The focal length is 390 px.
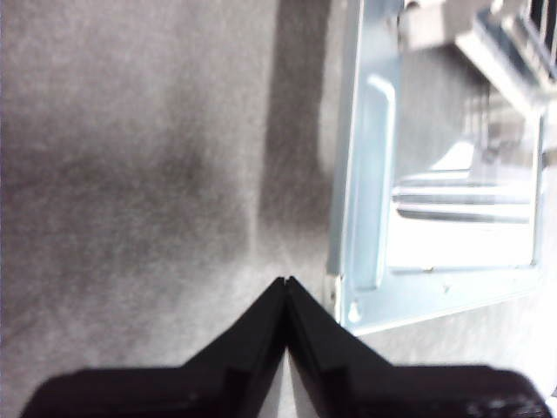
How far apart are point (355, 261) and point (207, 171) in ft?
0.200

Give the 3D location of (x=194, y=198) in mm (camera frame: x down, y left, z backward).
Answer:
(-4, 32, -138)

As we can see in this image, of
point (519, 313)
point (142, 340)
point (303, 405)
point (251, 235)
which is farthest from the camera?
point (519, 313)

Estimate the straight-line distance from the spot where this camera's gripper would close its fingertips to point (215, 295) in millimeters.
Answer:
35

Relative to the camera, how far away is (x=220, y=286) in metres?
0.148

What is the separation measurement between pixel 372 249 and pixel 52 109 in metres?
0.109

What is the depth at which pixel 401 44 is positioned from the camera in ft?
0.576

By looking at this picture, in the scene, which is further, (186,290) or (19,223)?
(186,290)

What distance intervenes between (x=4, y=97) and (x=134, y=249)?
5.3cm

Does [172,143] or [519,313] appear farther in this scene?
[519,313]

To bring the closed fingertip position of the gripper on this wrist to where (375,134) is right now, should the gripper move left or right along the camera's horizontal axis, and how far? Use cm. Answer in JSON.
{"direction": "right", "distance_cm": 3.4}

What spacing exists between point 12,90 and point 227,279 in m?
0.089

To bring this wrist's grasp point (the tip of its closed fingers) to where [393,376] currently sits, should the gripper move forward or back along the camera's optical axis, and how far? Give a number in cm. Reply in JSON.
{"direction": "back", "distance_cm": 6.8}

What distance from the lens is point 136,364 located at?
0.410 feet

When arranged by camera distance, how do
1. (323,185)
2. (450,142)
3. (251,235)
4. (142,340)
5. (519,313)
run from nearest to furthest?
(142,340) < (251,235) < (323,185) < (450,142) < (519,313)

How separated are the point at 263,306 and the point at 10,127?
7.8cm

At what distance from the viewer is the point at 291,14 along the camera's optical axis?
168mm

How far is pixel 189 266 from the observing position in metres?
0.138

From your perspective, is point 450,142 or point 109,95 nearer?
point 109,95

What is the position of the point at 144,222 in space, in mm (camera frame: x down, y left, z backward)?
(4, 45, -125)

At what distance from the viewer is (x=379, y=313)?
14.4 cm

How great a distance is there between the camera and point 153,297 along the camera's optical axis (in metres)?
0.128

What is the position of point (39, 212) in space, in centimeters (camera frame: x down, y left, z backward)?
(0.1, 6.4, -10.4)

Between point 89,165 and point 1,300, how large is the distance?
4.1 centimetres

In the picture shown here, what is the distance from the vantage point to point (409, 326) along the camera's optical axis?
26.1cm

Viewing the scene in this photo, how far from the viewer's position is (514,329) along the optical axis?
0.455m

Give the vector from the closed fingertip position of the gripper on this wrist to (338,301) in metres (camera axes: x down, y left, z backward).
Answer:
(0.000, -0.016, -0.005)
